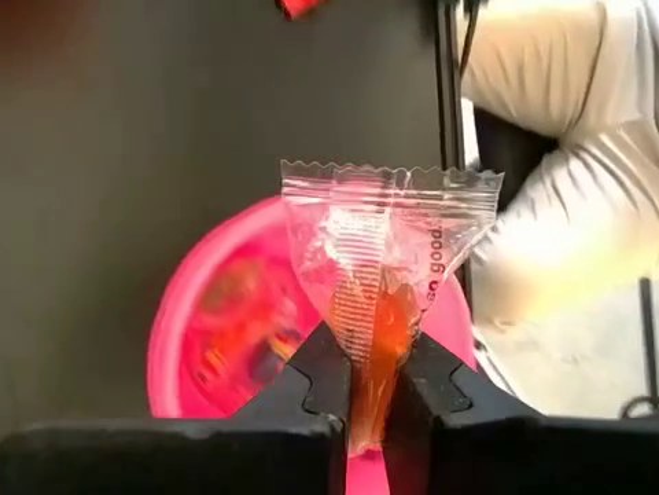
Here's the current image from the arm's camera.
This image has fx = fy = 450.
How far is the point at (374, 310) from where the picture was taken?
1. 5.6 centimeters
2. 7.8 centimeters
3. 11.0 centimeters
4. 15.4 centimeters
2. 7.8 centimeters
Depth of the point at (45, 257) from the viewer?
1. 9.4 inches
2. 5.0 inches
1. 9.4 inches
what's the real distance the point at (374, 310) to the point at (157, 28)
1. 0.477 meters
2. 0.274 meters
2. 0.274 meters
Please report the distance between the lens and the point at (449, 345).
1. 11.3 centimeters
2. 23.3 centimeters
2. 23.3 centimeters
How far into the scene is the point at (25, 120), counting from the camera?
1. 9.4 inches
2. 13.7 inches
1. 9.4 inches
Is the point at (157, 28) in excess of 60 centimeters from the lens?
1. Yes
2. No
2. No
